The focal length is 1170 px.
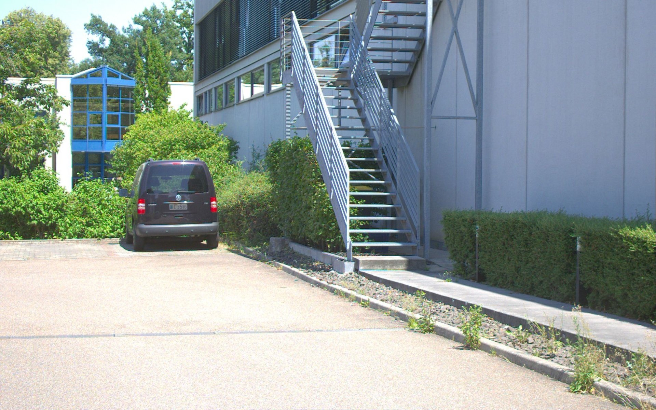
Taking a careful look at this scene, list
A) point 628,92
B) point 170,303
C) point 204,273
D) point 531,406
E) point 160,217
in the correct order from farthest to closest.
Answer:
point 160,217
point 204,273
point 170,303
point 628,92
point 531,406

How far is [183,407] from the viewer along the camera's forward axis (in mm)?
7974

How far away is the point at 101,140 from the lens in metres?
74.2

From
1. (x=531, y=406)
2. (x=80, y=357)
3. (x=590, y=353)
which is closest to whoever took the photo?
(x=531, y=406)

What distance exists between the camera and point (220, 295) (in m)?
15.9

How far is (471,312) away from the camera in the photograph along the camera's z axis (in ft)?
41.1

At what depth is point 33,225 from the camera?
89.7ft

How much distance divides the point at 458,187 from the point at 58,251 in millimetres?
8748

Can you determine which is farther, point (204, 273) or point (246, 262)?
point (246, 262)

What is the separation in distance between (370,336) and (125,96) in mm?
64456

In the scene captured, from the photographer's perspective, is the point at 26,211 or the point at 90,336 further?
the point at 26,211

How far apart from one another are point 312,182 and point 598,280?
27.5ft

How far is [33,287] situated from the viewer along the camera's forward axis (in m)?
17.2

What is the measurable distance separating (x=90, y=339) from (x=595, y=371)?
5116 millimetres

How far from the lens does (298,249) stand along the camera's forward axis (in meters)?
21.1

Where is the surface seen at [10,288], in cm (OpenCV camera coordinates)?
(-459, 127, 1703)

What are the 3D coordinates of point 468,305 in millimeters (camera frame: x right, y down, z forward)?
(1538, 1124, 12629)

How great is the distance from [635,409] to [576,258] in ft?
15.4

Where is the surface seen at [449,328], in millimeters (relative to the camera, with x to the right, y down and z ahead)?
(1240, 1276, 11762)

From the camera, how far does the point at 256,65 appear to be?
39.3 metres

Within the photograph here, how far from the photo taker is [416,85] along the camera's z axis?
21.7 metres

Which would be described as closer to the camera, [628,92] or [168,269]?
[628,92]

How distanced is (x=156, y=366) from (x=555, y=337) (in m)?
3.32
